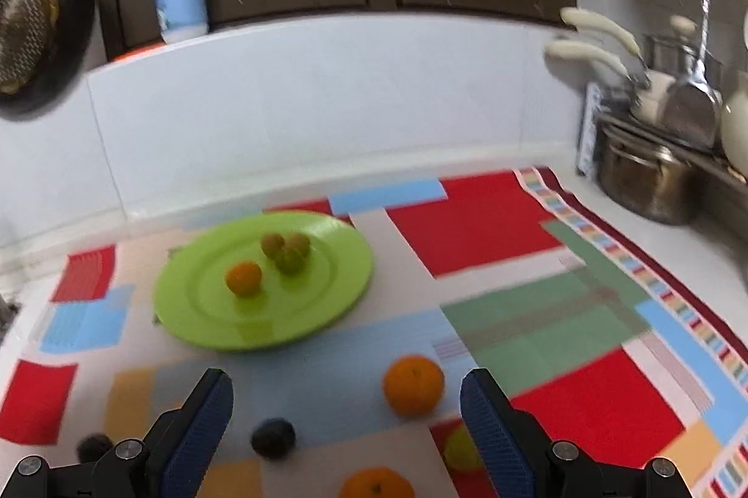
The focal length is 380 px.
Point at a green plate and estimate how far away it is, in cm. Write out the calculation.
Location: (196, 309)
Edge pixels: (154, 308), (372, 253)
Size in the image = √((372 − 154)² + (308 − 253)²) = 225 px
Actual size ≈ 21.9 cm
Distance = focal length × actual size ÷ size in the image = 380 × 21.9 ÷ 225 = 37.0 cm
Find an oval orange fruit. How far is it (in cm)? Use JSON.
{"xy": [243, 278], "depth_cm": 34.1}
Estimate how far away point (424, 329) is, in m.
0.308
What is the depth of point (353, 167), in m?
0.487
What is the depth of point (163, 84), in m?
0.369
